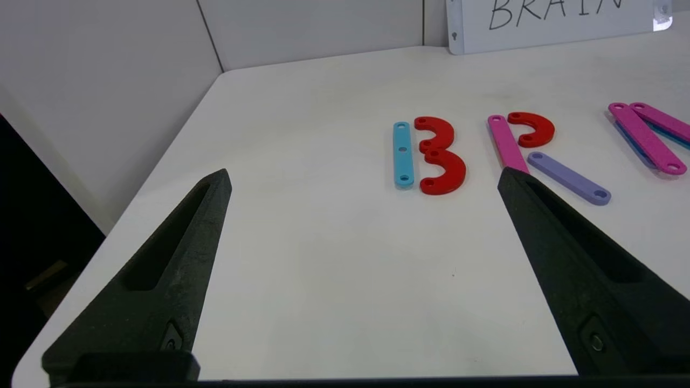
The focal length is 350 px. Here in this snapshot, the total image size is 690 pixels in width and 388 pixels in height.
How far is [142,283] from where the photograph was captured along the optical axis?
7.7 centimetres

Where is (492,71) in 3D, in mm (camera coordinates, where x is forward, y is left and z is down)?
(520, -228, -181)

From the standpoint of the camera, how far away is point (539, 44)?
1.851 ft

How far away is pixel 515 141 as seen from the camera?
0.376 m

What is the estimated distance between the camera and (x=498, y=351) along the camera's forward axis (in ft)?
0.766

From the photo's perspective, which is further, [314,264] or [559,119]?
[559,119]

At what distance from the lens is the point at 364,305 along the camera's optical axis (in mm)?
274

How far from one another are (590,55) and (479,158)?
0.303 m

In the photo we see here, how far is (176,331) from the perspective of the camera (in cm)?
7.8

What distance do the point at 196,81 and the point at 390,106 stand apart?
0.362 meters

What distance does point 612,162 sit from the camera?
0.347 metres

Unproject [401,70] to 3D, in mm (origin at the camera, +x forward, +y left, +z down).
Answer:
(569, -99, -199)

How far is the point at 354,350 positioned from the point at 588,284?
19.9cm

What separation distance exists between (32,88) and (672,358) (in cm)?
49.3

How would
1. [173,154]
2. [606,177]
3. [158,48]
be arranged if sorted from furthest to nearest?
[158,48], [173,154], [606,177]

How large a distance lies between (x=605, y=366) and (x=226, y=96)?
0.621 metres

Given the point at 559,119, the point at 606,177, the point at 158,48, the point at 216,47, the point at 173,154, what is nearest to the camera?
the point at 606,177

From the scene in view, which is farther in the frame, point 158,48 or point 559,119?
point 158,48

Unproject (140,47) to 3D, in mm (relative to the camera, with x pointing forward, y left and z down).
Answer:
(496, 289, -208)

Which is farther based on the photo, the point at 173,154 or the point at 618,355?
the point at 173,154

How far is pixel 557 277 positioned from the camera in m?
0.091

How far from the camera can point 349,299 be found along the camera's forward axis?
0.279 m

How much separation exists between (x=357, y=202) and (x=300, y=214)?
0.197ft
